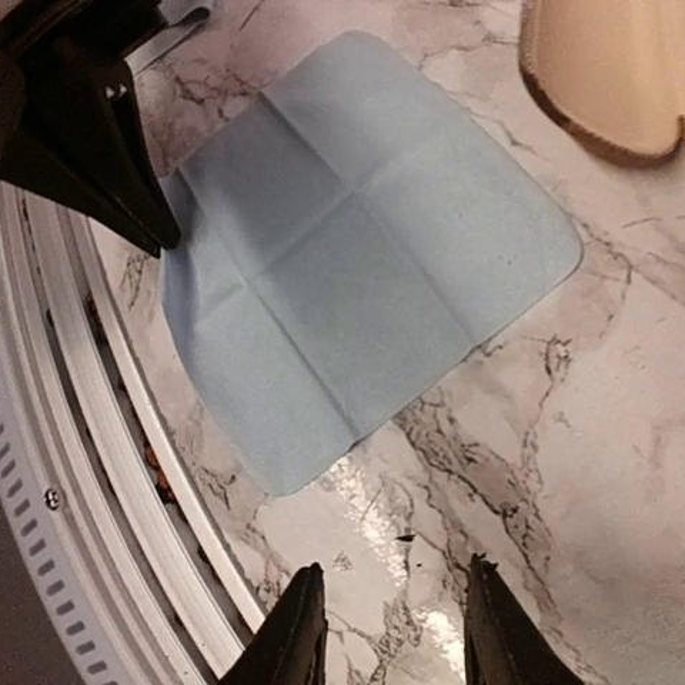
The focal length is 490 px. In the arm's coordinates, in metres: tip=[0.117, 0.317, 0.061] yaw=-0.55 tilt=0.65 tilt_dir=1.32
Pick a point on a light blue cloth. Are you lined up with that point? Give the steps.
Light blue cloth: pixel (364, 239)
Where the gripper would land if it went straight down: (431, 532)
Gap right in the picture ≈ -0.020 m
Gap up in the picture ≈ 0.096 m
Picture right, in the arm's axes = (cos(yaw), sin(yaw)) = (cos(-0.55), sin(-0.55)) = (0.853, -0.523)
Picture up, in the arm's axes = (-sin(yaw), cos(yaw)) = (0.523, 0.853)
Move = gap right * picture right + gap up * picture up = -0.020 * (0.853, -0.523) + 0.096 * (0.523, 0.853) = (0.033, 0.092) m
Target = tip + move = (0.117, 0.317) + (0.033, 0.092) = (0.150, 0.409) m
Length of the move = sqrt(0.033^2 + 0.092^2) = 0.098 m
Lined up (within 0.02 m)? 0.098 >= 0.02, so no
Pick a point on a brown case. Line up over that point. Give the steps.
Brown case: pixel (640, 77)
Where the gripper would land if it went straight down: (431, 532)
Gap right in the picture ≈ 0.081 m
Gap up in the picture ≈ 0.148 m
Picture right, in the arm's axes = (cos(yaw), sin(yaw)) = (cos(-0.55), sin(-0.55)) = (0.853, -0.523)
Picture up, in the arm's axes = (-sin(yaw), cos(yaw)) = (0.523, 0.853)
Move = gap right * picture right + gap up * picture up = 0.081 * (0.853, -0.523) + 0.148 * (0.523, 0.853) = (0.146, 0.084) m
Target = tip + move = (0.117, 0.317) + (0.146, 0.084) = (0.263, 0.401) m
Length of the move = sqrt(0.146^2 + 0.084^2) = 0.168 m
Lined up to begin with (within 0.02 m)? 0.168 >= 0.02, so no
